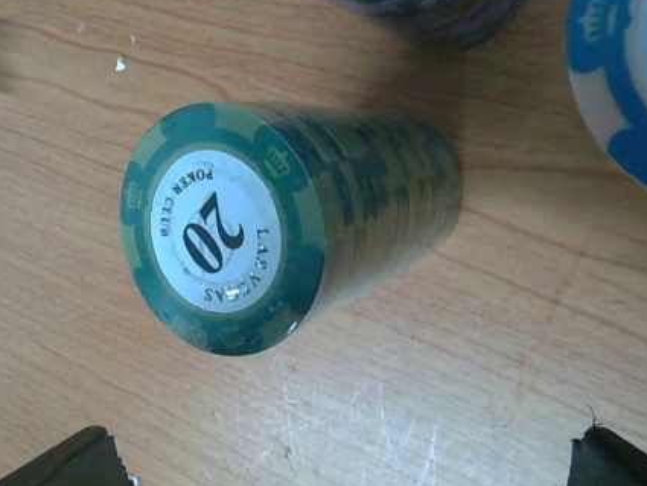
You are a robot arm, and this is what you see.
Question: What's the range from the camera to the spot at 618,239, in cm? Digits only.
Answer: 12.8

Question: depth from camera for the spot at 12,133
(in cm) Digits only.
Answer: 21.2

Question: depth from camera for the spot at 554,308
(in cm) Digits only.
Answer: 13.6

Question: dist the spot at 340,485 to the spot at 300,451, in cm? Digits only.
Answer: 1.5

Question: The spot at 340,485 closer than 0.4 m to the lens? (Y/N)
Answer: Y

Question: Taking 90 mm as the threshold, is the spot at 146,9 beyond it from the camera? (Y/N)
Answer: Y

